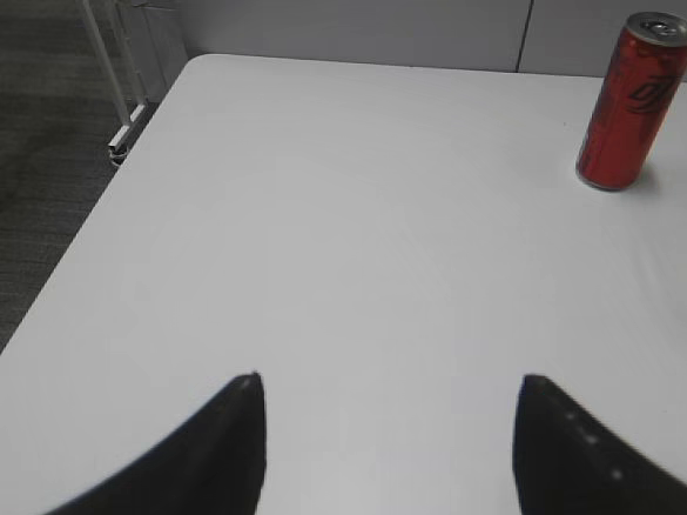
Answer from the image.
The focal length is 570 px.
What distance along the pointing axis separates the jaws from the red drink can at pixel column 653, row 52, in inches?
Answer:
About 14.3 in.
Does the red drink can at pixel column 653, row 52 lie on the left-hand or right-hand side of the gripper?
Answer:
Right.
